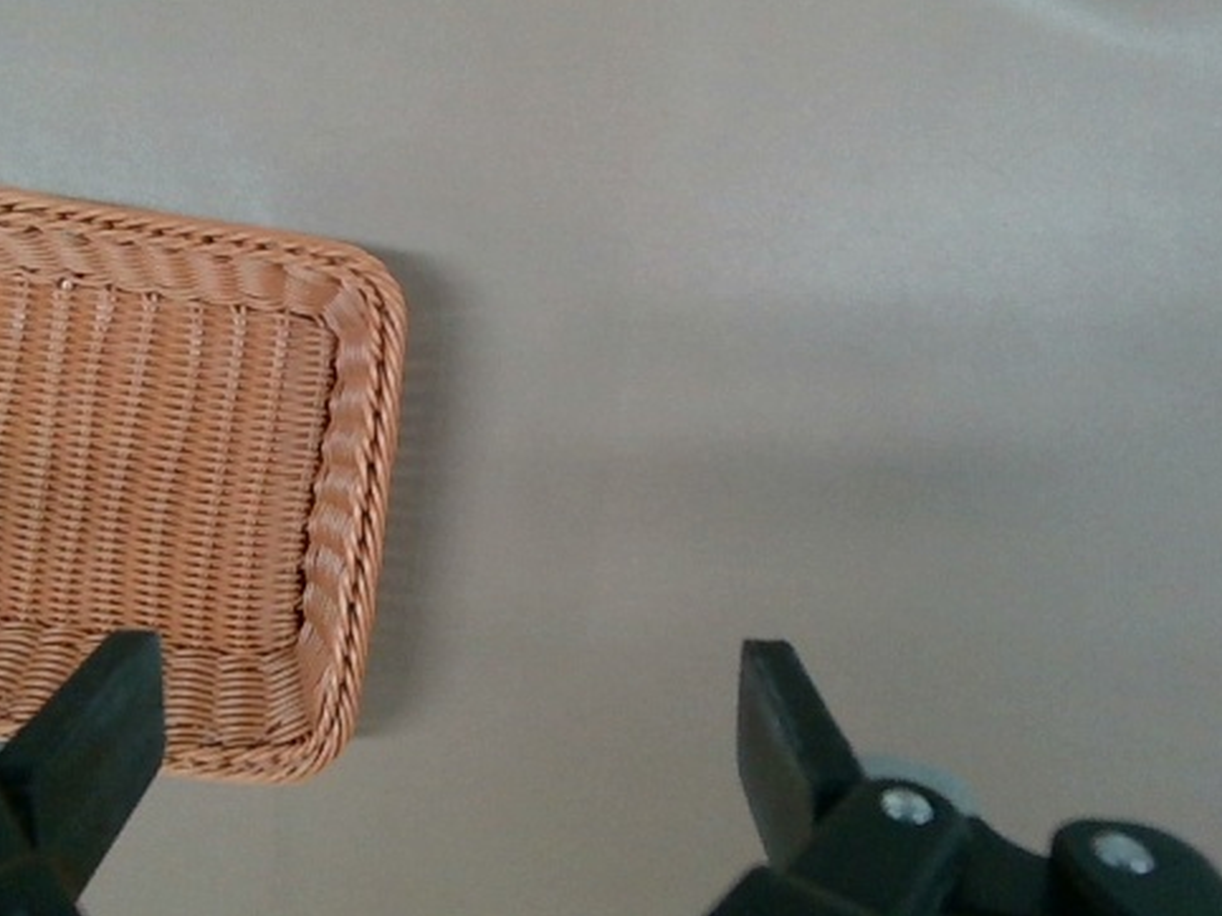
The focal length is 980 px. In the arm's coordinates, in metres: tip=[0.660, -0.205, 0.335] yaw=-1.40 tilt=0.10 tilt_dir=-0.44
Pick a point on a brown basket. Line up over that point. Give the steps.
Brown basket: at (8, 426)
Spot straight below the gripper: (458, 440)
Gap right in the image: about -0.222 m
Gap up in the image: about 0.012 m
Image right, in the arm's axes = (cos(yaw), sin(yaw)) = (cos(-1.40), sin(-1.40)) = (0.170, -0.985)
Image up, in the arm's axes = (-sin(yaw), cos(yaw)) = (0.985, 0.170)
Move = gap right * image right + gap up * image up = -0.222 * (0.170, -0.985) + 0.012 * (0.985, 0.170) = (-0.026, 0.221) m
New position = tip + move = (0.660, -0.205) + (-0.026, 0.221) = (0.634, 0.016) m
Length of the move = sqrt((-0.026)^2 + 0.221^2) = 0.223 m
Lined up to begin with (within 0.02 m)? 0.223 >= 0.02, so no
